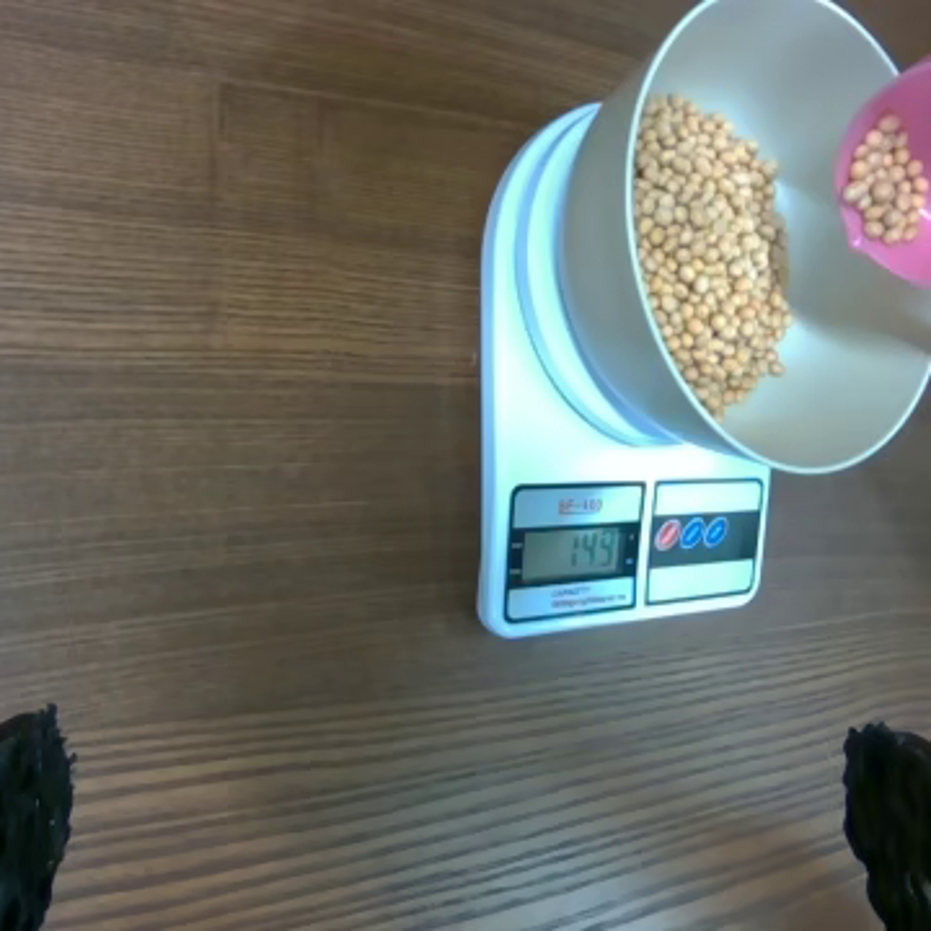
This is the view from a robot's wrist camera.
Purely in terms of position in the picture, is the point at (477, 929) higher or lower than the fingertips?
lower
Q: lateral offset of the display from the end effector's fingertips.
1.4 in right
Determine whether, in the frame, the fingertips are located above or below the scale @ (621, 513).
below
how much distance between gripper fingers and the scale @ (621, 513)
10.4 in
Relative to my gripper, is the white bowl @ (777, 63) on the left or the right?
right
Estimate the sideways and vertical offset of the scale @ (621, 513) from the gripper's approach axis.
2.4 in right, then 3.9 in down
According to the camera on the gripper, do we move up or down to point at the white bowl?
up
